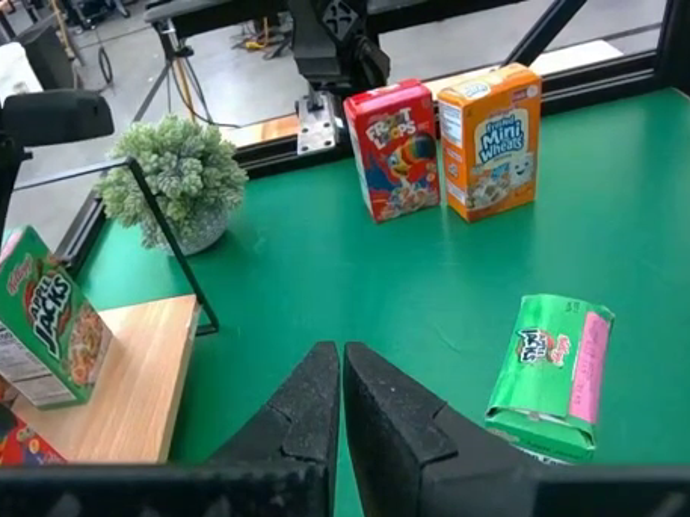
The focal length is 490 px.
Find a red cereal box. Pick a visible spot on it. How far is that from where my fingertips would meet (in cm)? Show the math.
Where the fingertips would meet: pixel (341, 362), depth ≈ 11.0 cm
Red cereal box: pixel (390, 114), depth ≈ 43.5 cm
Forward = object depth - fingertip depth = 43.5 - 11.0 = 32.5 cm
Right of the fingertips ≈ 7.4 cm
Down from the fingertips ≈ -16.4 cm
Straight-line distance = √(forward² + right² + down²) = √(32.5² + 7.4² + (-16.4)²) = 37.1 cm
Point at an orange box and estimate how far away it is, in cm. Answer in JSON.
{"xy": [491, 100], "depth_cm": 39.7}
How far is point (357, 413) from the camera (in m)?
0.087
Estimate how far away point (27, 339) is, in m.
0.322
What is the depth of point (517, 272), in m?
0.409
